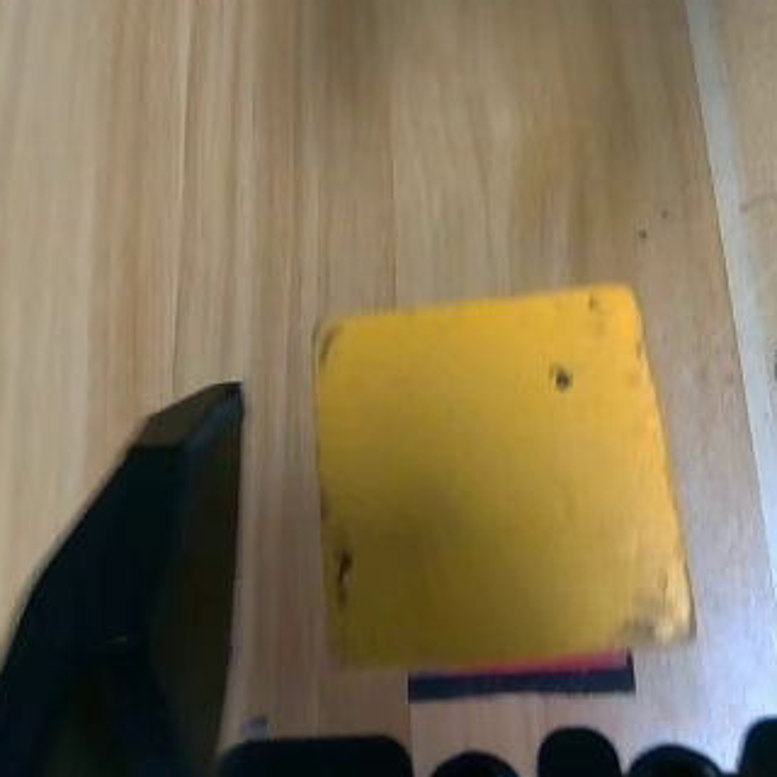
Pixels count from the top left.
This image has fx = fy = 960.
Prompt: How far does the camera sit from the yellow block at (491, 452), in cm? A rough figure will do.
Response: It's roughly 13 centimetres from the lens.

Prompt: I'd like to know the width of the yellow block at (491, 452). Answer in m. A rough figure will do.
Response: Maybe 0.05 metres.

